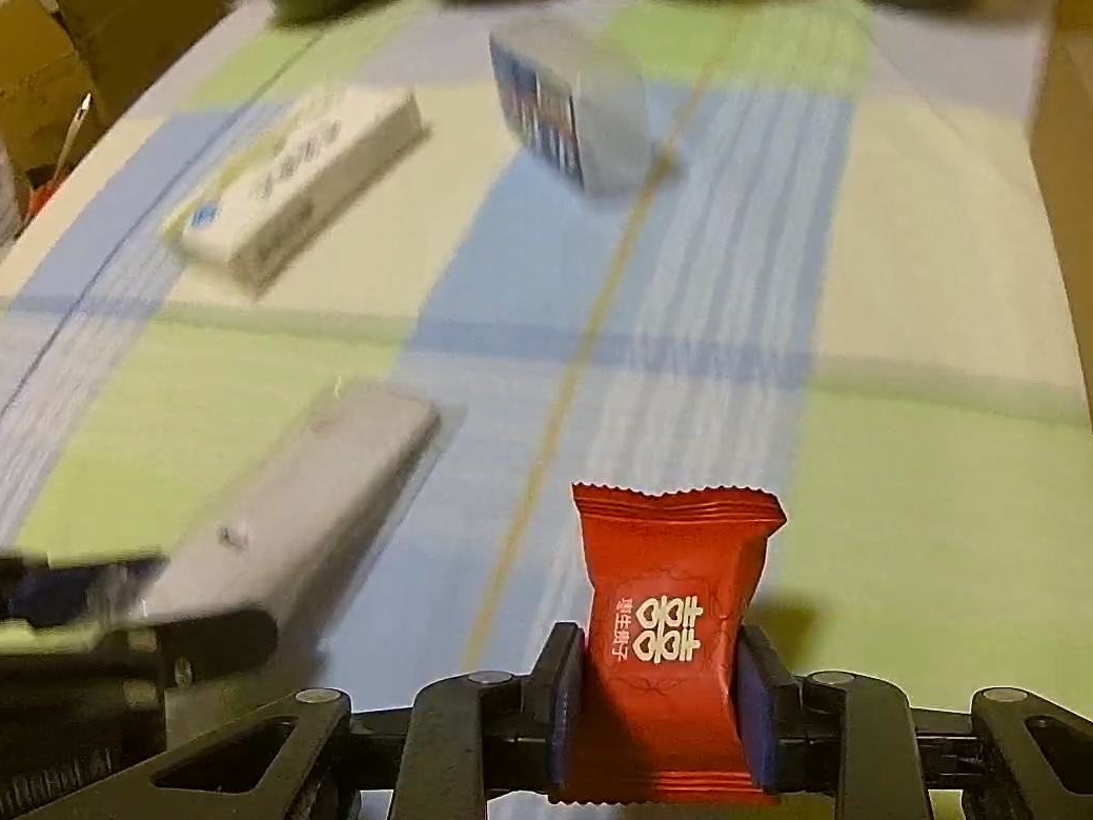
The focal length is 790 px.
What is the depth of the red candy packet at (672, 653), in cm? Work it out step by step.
Actual span ≈ 5.6 cm
Edge pixels: (667, 800), (679, 492)
Apparent span = √((679 - 667)² + (800 - 492)²) = 308 px
Depth = focal length × actual span / apparent span = 790 × 5.6 / 308 = 14.4 cm
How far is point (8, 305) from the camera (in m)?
0.334
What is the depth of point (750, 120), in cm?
32.8
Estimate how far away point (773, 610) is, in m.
0.205
